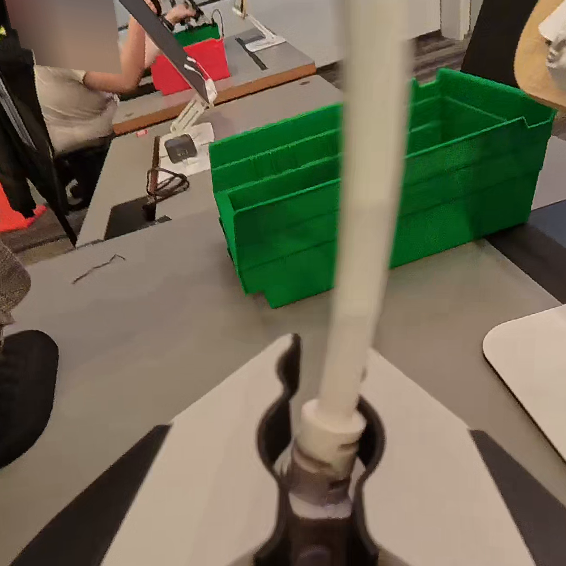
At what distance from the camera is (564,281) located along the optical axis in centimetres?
36.4

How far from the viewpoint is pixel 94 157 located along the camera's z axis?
90.45 inches

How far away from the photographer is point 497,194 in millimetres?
423

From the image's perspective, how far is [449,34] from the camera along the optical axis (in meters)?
5.065

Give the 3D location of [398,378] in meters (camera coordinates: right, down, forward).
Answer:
(0.029, 0.024, 0.107)

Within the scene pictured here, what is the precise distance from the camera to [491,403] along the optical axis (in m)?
0.280

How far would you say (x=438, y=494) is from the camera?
7.1cm

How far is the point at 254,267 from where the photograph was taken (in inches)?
16.07

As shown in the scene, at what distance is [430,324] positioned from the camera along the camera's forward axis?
1.192 ft

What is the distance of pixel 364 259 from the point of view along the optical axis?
70 mm
